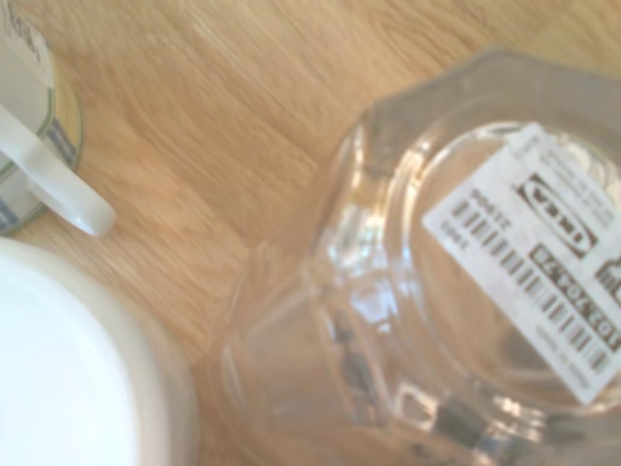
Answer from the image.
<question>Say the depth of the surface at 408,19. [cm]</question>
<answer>24.9 cm</answer>
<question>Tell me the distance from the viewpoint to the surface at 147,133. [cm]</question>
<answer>20.7 cm</answer>
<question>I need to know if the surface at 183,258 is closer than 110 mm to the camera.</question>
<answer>no</answer>
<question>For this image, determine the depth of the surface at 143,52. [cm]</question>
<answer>21.5 cm</answer>
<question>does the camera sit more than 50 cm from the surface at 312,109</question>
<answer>no</answer>
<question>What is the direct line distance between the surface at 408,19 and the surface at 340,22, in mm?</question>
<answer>31 mm</answer>
